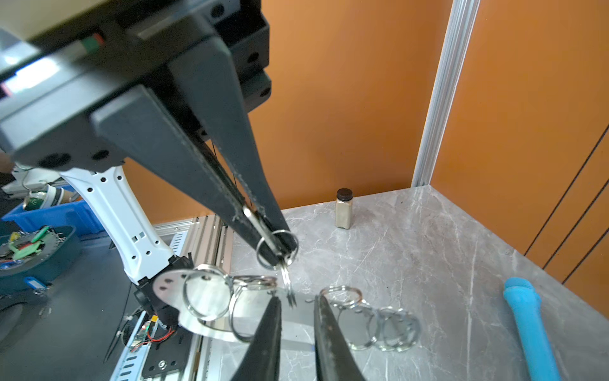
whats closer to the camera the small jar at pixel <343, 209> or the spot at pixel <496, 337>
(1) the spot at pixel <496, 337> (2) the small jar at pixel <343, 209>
1
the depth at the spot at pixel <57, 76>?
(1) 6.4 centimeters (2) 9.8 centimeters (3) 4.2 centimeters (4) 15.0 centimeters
1
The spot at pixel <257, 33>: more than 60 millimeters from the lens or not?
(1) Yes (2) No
1
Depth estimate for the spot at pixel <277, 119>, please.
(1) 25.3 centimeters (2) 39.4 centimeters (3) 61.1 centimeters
3
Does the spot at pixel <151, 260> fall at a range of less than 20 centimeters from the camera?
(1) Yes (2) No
2
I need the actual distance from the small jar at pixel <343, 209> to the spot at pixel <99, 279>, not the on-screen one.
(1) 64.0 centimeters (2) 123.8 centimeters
1
